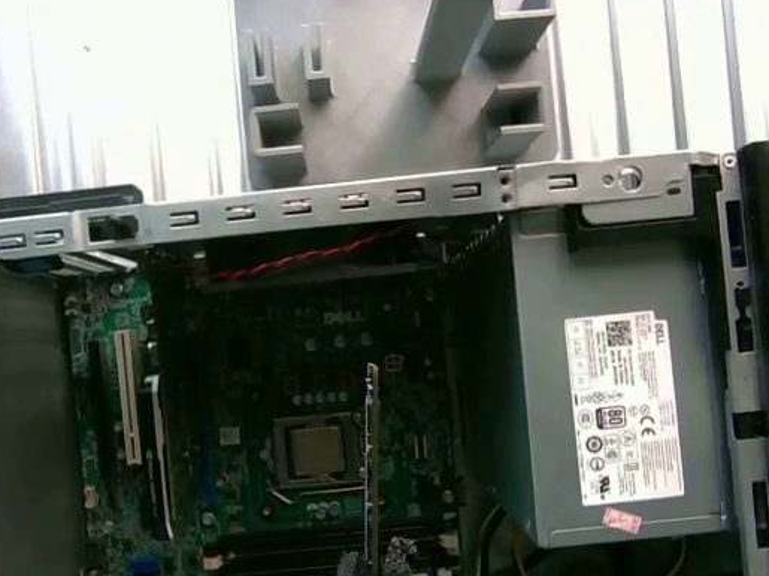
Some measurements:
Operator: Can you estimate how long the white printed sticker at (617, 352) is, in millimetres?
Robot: About 76 mm
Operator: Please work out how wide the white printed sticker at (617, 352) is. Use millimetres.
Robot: About 42 mm
